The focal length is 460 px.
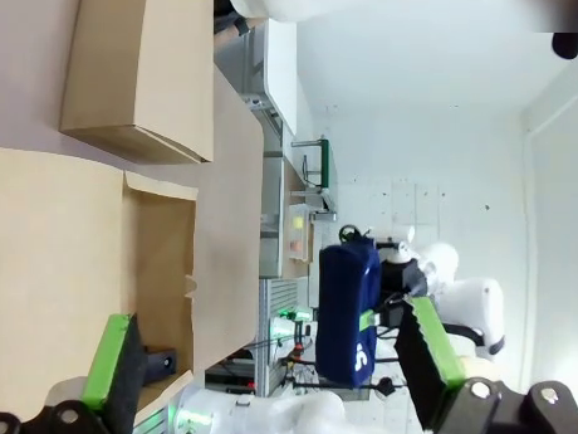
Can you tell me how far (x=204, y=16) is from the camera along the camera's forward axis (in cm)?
52.6

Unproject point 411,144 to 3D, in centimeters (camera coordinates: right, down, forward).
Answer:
(99.8, -58.1, 357.6)

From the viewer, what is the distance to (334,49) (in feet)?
9.034

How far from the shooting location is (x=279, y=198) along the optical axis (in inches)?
85.84

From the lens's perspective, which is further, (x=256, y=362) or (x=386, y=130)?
(x=386, y=130)

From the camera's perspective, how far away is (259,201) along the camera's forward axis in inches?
48.24

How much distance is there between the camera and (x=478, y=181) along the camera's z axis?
11.362 ft

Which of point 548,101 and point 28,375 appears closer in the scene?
point 28,375

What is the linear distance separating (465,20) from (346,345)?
240.4cm

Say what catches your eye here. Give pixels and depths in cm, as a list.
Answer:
- open box [23, 268]: 25.9 cm
- pouch [348, 306]: 62.1 cm

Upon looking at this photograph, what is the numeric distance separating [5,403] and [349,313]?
47.1cm

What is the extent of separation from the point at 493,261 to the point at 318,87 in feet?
6.269

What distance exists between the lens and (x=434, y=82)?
310.7 centimetres

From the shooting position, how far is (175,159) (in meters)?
0.527

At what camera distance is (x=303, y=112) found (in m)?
2.541

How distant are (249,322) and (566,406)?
1106 millimetres

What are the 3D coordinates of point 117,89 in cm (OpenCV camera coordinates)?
(-15.7, -11.7, 38.7)

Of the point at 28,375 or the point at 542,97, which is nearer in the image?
the point at 28,375
